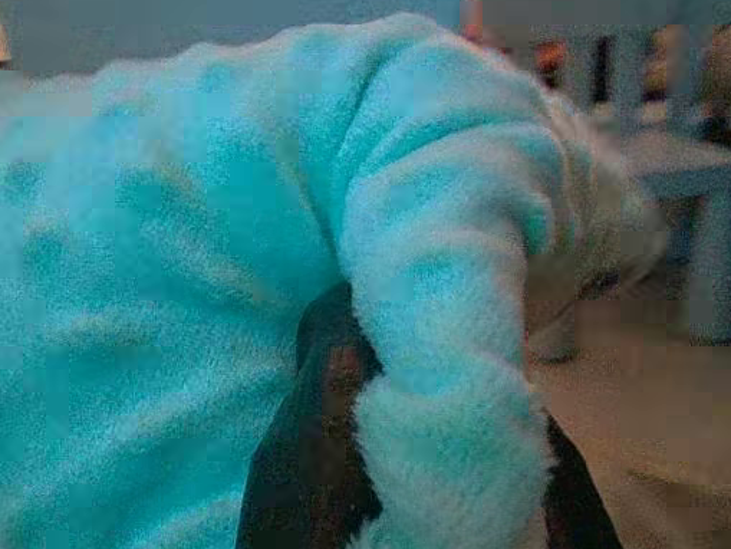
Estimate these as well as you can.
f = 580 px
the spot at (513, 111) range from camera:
4 inches
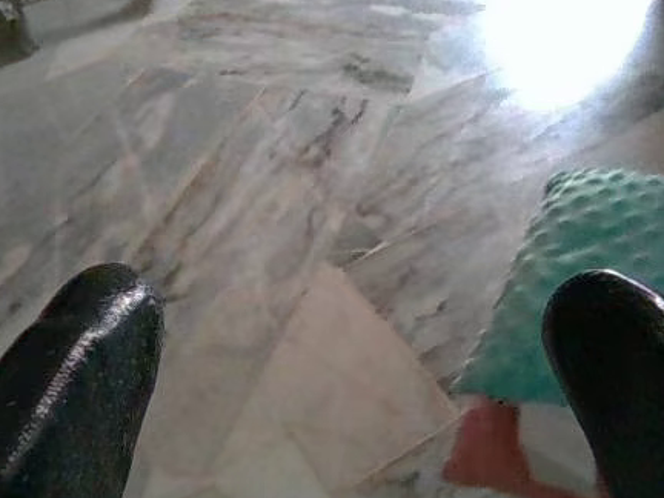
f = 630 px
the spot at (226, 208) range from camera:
46 inches
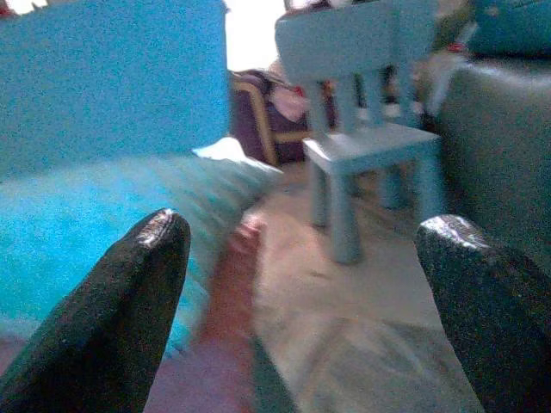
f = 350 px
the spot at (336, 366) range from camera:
27 inches
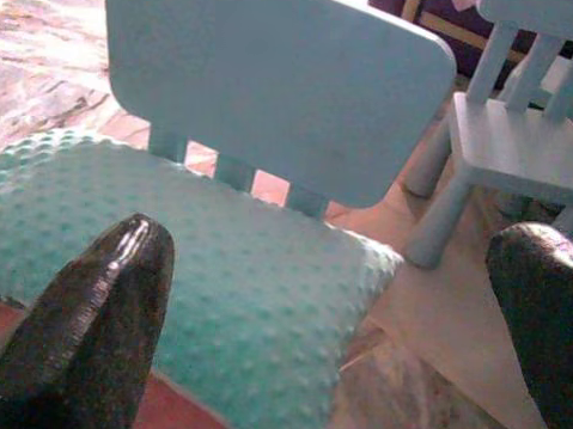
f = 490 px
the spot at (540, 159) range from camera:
39 inches
